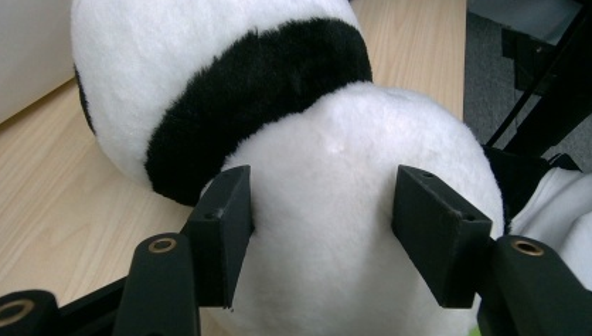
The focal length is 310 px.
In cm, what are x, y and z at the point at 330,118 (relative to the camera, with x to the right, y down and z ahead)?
(1.1, -1.6, 9.7)

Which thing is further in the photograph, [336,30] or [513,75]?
[513,75]

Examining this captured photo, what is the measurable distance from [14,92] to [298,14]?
0.21 meters

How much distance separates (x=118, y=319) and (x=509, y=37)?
1.67m

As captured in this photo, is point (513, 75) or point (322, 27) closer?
point (322, 27)

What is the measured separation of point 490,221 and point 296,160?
53mm

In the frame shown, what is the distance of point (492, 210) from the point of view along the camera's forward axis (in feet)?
0.33

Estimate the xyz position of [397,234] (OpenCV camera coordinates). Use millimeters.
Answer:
(31, 20, 94)

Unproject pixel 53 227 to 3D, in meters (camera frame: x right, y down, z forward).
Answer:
(-0.152, 0.037, 0.191)

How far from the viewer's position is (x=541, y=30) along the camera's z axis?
125.8cm

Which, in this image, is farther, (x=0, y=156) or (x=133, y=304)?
(x=0, y=156)

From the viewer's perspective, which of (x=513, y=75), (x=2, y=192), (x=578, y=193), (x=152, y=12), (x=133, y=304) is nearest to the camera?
(x=133, y=304)

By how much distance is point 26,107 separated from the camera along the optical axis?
227mm

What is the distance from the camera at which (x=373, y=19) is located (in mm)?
299

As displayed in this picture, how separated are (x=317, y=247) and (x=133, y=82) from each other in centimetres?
10.0

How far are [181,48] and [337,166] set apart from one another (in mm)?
79

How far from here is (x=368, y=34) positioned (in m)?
0.29

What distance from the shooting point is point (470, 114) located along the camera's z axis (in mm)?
1117

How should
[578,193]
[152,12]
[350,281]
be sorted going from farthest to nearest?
[578,193]
[152,12]
[350,281]

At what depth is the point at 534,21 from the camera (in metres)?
1.24

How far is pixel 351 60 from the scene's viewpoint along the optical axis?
11.8 cm

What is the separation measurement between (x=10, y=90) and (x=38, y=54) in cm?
3.0

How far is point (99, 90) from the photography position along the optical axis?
13.2cm
